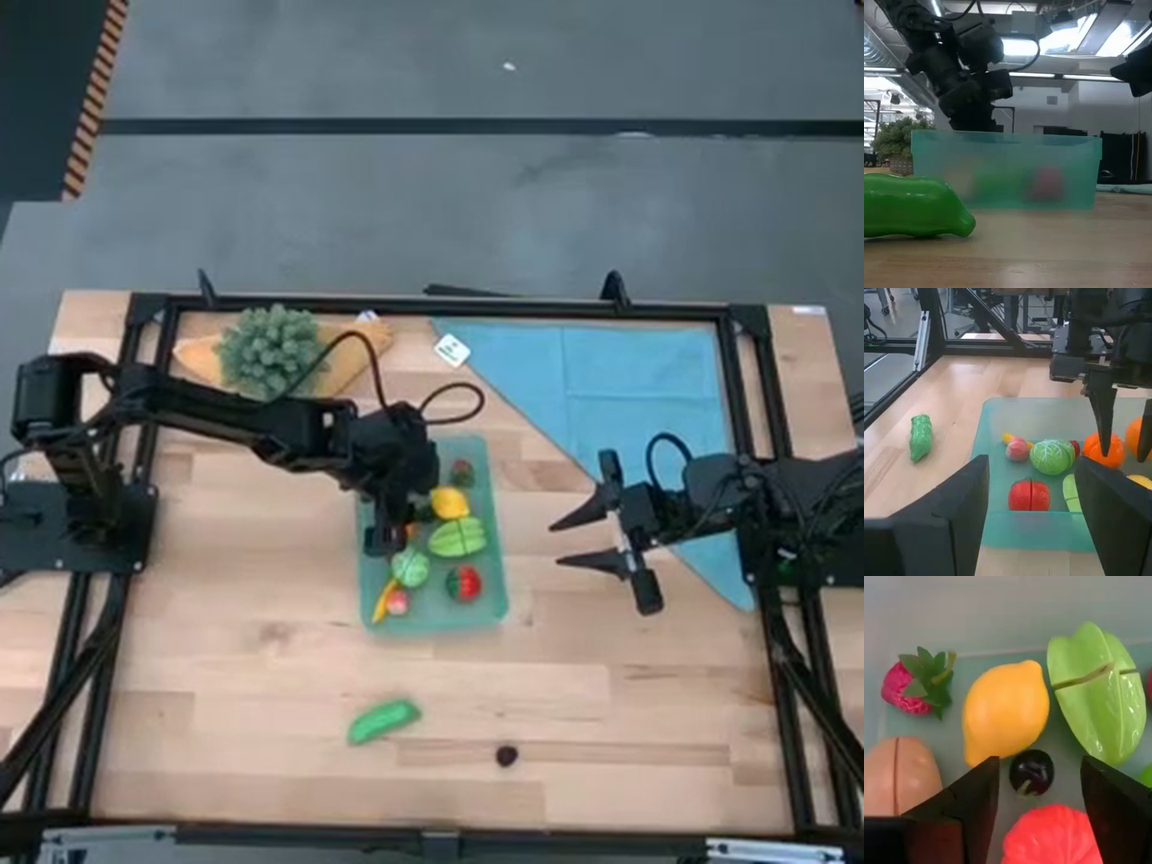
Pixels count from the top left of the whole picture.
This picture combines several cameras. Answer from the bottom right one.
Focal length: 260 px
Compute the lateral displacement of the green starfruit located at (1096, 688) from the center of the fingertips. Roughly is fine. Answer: right by 3 centimeters
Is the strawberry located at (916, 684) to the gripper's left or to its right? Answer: left
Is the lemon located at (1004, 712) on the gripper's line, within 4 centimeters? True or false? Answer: true
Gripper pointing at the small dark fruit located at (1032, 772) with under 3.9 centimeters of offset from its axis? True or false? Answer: true
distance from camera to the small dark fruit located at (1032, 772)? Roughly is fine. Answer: approx. 14 centimeters
